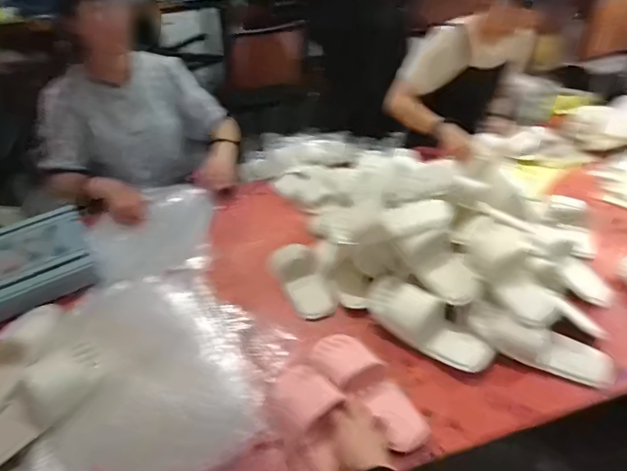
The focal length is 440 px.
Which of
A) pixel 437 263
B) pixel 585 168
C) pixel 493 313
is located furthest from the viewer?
pixel 585 168

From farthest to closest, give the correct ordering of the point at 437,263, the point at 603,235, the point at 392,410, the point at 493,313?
1. the point at 603,235
2. the point at 437,263
3. the point at 493,313
4. the point at 392,410

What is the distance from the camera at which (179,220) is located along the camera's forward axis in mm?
1141

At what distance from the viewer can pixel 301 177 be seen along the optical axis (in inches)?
48.96

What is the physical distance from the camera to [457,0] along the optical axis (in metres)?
2.196

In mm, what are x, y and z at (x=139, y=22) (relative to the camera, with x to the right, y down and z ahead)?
(-491, -599, 1211)

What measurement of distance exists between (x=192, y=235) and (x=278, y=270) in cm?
29.3

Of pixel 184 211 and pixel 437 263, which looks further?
pixel 184 211

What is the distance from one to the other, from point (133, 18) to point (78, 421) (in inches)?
39.55

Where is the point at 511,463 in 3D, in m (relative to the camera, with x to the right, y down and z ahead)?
(0.461, 0.536, 1.070)

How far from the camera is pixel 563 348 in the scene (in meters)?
0.761

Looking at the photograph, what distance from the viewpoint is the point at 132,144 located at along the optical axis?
1.145 meters

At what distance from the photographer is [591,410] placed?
40.91 inches

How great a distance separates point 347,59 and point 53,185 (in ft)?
4.338

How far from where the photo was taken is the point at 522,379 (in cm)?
76.5

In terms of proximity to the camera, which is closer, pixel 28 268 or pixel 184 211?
pixel 28 268

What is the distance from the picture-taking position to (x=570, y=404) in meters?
0.743

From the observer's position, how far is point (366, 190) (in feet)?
3.156

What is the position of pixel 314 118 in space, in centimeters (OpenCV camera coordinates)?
(-0.3, -54.1, 205.3)

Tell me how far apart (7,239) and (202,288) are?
53.3cm

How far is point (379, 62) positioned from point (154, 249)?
1.475 metres

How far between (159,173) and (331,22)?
101.6 centimetres

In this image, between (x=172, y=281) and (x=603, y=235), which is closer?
(x=172, y=281)
